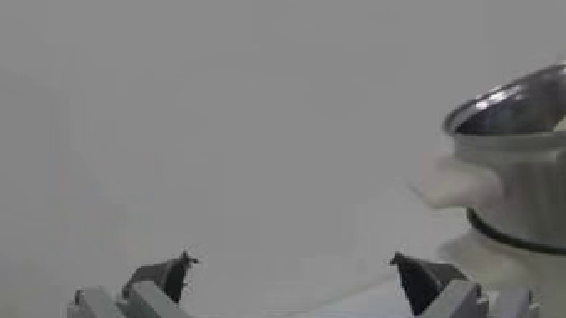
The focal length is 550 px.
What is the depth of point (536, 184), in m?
0.31
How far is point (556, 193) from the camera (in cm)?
30.4
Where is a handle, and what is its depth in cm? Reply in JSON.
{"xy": [459, 184], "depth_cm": 35.0}
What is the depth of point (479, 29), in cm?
67.2
